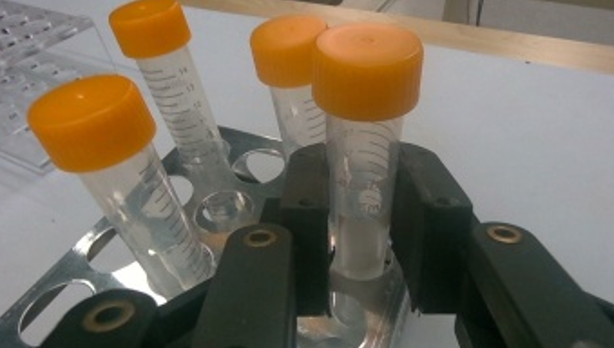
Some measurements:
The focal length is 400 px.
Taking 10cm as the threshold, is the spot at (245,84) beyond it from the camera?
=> Yep.
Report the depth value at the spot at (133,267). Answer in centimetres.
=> Its depth is about 12.0cm.
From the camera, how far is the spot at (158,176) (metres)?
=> Around 0.092m.
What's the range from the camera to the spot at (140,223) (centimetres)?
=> The camera is 9.4cm from the spot at (140,223).
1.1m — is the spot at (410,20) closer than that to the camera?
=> Yep.
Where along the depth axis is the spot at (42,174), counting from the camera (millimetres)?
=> The depth is 267mm.
